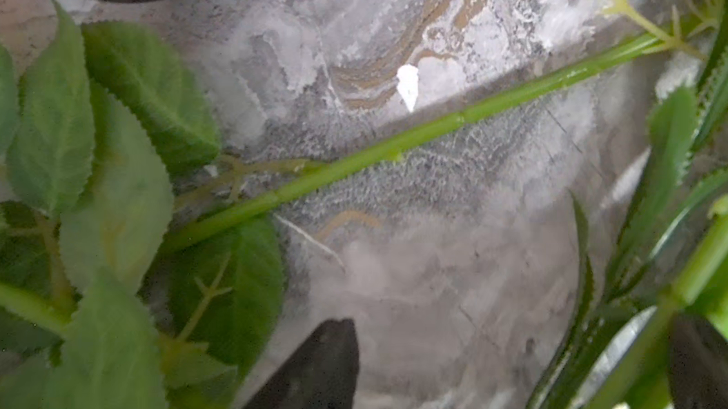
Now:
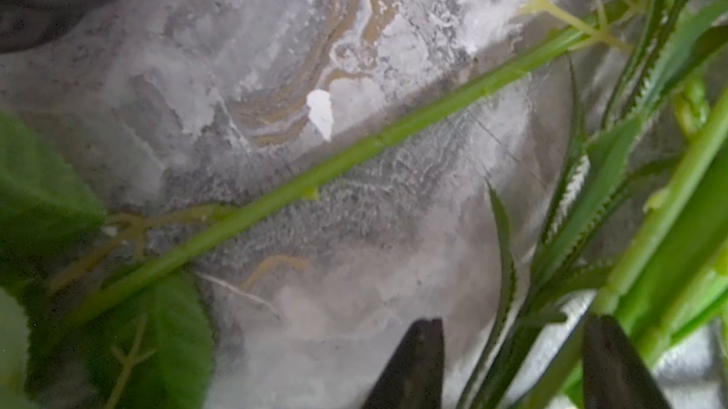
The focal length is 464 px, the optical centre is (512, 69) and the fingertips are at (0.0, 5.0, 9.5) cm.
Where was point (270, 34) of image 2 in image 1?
[374, 13]
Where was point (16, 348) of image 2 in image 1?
[146, 244]
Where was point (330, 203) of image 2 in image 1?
[405, 168]
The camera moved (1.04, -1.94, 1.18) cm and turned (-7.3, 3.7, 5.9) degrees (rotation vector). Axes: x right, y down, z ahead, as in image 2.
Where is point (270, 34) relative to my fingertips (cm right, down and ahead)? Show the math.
Same point in image 1: (374, 13)
Lens distortion: small
Corrected for the turn = (374, 13) rotated by (7.3, -3.7, -5.9) degrees = (329, -33)
Shift in y = -33 - 34 = -67 px
Pixels from centre = -33 - 69 = -102 px
Depth = (focal length * move down - pixels from centre * move ahead) / shift = (464 * (-1.94) - (-102) * 1.18) / (-67) = (-900.16 - (-120.36)) / (-67) = -779.8 / (-67) = 11.6 cm
Right of the camera = (x - centre x) * depth / focal length = (270 - 512) * 11.6 / 464 = -6.0 cm
Down from the camera = (y - centre y) * depth / focal length = (34 - 69) * 11.6 / 464 = -0.9 cm
From the fingertips = (right, down, depth) - fingertips = (-6.0, -0.9, 11.6) - (0.0, 5.0, 9.5) = (-6.0, -5.9, 2.1) cm
Between the fingers? no
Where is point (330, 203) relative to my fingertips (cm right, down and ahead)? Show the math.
Same point in image 1: (405, 168)
Lens distortion: small
Corrected for the turn = (405, 168) rotated by (7.3, -3.7, -5.9) degrees = (383, 121)
Shift in y = 121 - 203 = -82 px
Pixels from centre = 121 - 69 = 52 px
Depth = (focal length * move down - pixels from centre * move ahead) / shift = (464 * (-1.94) - 52 * 1.18) / (-82) = (-900.16 - 61.36) / (-82) = -961.52 / (-82) = 11.7 cm
Right of the camera ~ -4.6 cm
Down from the camera ~ 3.2 cm
From the fingertips = (right, down, depth) - fingertips = (-4.6, 3.2, 11.7) - (0.0, 5.0, 9.5) = (-4.6, -1.8, 2.2) cm
Between the fingers? no
